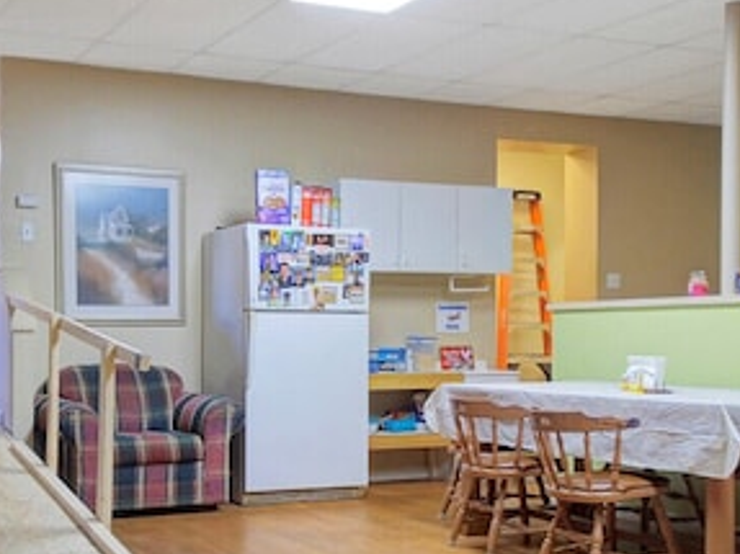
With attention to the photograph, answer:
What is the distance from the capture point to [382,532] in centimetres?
577

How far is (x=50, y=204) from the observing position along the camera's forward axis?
6803 mm

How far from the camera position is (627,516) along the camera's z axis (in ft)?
20.8

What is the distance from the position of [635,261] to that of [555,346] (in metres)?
2.47

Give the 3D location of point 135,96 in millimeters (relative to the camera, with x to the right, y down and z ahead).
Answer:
(-1612, -1230, 7145)

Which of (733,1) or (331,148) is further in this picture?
(331,148)

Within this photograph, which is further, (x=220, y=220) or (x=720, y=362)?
(x=220, y=220)

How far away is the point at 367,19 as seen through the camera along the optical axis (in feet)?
19.8

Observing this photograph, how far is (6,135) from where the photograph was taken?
22.0 feet

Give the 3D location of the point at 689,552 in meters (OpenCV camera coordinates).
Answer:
(1.56, 1.36, 5.22)

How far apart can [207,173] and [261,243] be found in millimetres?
951

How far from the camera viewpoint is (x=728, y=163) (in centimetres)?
605

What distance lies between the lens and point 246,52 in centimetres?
671

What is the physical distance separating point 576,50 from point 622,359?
1966mm

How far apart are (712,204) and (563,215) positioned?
127 cm

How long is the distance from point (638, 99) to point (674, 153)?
1.25 metres

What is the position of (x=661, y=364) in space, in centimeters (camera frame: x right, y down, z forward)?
(141, 43, 522)

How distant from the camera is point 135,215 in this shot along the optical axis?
23.2 feet

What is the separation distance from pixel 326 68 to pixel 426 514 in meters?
3.02

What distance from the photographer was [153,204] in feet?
23.4

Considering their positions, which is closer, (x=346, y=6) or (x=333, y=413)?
(x=346, y=6)
